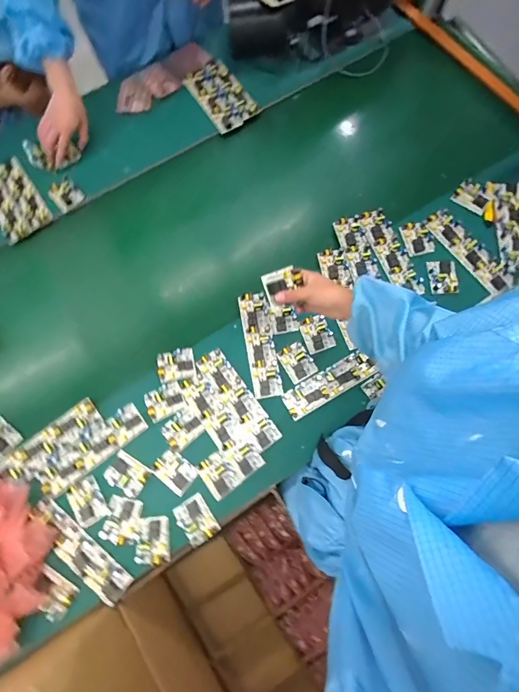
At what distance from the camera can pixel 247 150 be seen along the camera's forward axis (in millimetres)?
1097

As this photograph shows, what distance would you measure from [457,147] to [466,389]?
1282 mm

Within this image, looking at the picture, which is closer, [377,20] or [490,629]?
[490,629]

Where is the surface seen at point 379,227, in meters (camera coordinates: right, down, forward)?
(0.294, -0.289, 0.870)

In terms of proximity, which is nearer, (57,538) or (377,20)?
(57,538)

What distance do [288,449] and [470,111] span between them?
44.93 inches

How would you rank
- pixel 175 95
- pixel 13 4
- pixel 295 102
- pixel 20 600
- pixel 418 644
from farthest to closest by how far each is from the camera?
1. pixel 295 102
2. pixel 175 95
3. pixel 13 4
4. pixel 20 600
5. pixel 418 644

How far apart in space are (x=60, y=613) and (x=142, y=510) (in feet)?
0.77

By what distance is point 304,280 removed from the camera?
0.62 m

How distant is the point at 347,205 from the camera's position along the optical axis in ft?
5.67

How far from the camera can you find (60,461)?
750 mm

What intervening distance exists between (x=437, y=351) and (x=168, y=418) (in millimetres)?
590

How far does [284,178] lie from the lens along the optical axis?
1627 mm

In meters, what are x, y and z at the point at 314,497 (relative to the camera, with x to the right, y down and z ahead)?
(0.089, 0.246, 0.576)

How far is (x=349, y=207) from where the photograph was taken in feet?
5.68

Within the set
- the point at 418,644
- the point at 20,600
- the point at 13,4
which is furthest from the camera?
the point at 13,4

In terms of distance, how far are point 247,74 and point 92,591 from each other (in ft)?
5.11

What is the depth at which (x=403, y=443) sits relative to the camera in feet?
1.25

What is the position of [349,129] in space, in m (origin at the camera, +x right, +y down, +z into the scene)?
(0.335, -0.812, 1.331)

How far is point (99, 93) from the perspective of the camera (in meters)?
1.04

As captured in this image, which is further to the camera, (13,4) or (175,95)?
(175,95)

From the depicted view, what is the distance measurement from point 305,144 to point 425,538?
154.4cm

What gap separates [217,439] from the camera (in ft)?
2.48
